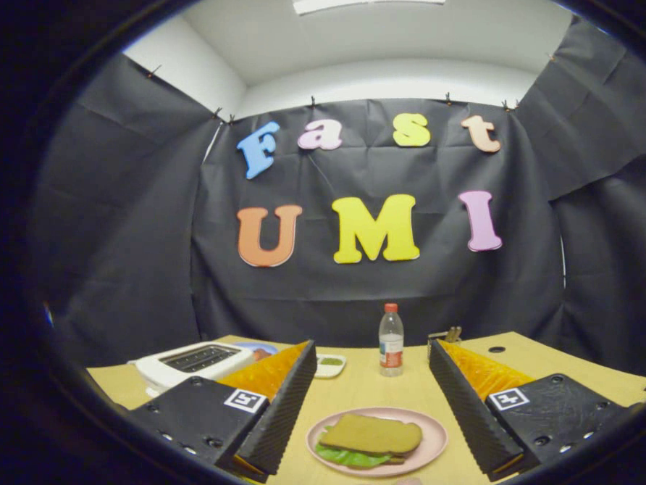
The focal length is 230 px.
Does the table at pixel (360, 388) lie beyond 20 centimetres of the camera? yes
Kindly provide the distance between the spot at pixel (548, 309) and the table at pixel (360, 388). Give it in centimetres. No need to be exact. Estimated: 95 centimetres.
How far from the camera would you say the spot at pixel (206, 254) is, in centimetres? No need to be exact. Roughly 100 centimetres from the viewpoint.
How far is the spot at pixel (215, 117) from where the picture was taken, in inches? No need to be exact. Depth: 44 inches.
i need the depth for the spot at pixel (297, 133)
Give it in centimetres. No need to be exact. I'd say 114 centimetres.
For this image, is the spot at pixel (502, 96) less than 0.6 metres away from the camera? no
